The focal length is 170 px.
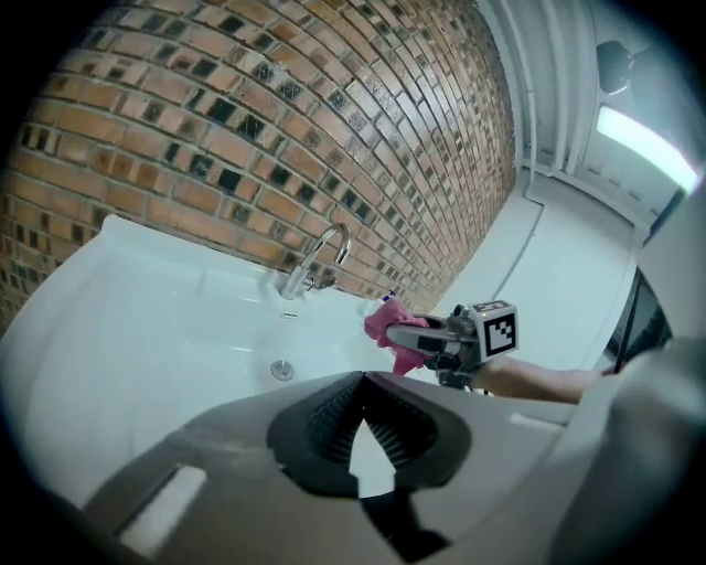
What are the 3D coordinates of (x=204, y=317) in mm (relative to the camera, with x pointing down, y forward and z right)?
(70, 287, -332)

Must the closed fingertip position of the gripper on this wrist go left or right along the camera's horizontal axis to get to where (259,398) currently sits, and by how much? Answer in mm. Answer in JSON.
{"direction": "left", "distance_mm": 54}

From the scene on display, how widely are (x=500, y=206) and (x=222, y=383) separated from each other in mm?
2014

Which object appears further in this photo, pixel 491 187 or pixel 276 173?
pixel 491 187

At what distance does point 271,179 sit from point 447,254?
1.046m

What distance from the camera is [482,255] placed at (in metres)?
1.247

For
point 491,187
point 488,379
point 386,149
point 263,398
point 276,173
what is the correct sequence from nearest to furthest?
point 263,398 → point 488,379 → point 276,173 → point 386,149 → point 491,187

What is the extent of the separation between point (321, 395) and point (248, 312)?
38.4 centimetres

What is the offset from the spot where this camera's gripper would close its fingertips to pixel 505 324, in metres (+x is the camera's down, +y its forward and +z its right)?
(0.000, 0.067, 0.193)

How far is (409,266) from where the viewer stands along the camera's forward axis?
843mm

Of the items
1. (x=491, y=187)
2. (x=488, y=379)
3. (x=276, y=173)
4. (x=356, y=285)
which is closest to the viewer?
(x=488, y=379)

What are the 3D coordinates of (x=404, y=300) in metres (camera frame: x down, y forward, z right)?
(0.097, 1.029, 0.304)

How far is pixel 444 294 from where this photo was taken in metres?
1.382

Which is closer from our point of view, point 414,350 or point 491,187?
point 414,350

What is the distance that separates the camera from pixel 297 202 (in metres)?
0.399

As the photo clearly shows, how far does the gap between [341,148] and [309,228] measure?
241 millimetres

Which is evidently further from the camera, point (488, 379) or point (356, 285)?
point (356, 285)

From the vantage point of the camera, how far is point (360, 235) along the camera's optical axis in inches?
22.45

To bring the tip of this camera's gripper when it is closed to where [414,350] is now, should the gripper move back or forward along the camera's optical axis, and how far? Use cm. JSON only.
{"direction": "forward", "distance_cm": 11.9}

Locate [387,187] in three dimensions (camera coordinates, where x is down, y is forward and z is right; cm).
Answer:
(-33.3, 51.0, 10.6)

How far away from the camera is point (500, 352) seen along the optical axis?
17.9cm

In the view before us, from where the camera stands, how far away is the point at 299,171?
13.97 inches

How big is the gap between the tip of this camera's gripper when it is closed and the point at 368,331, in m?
0.175

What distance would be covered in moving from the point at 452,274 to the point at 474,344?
1243 mm

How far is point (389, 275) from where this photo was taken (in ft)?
2.609

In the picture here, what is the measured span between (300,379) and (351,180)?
1.908ft

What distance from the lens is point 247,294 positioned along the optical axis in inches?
15.02
